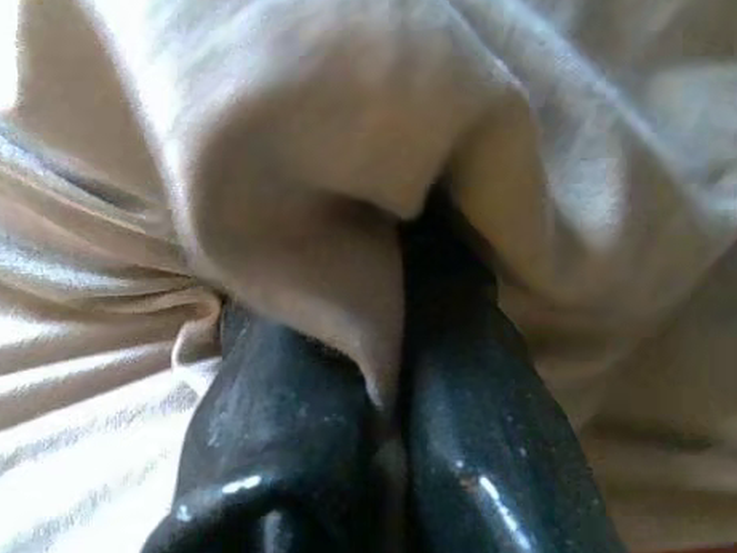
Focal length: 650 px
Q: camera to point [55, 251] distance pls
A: 10.0 cm
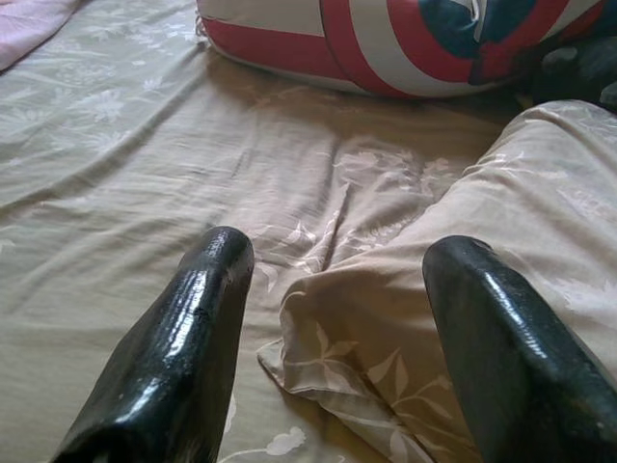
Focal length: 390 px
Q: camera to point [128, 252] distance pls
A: 40.2 cm
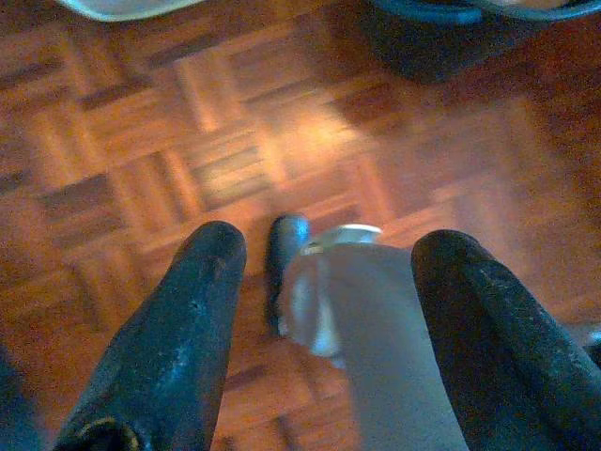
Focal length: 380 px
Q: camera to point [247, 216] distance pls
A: 62.9 cm
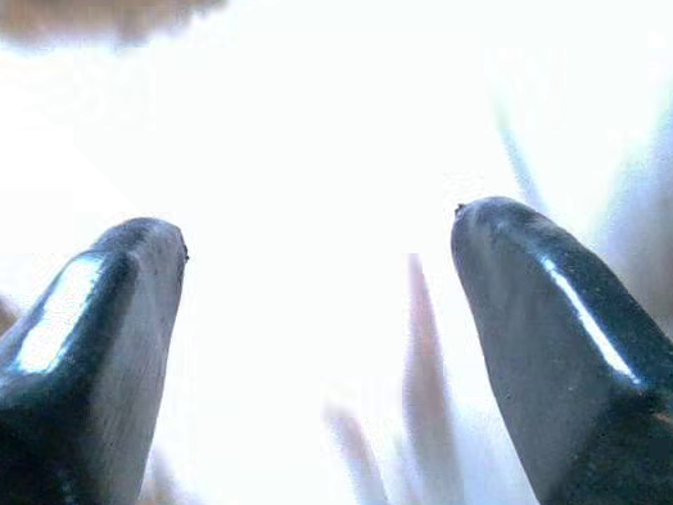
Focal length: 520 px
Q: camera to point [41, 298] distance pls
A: 6.2 cm
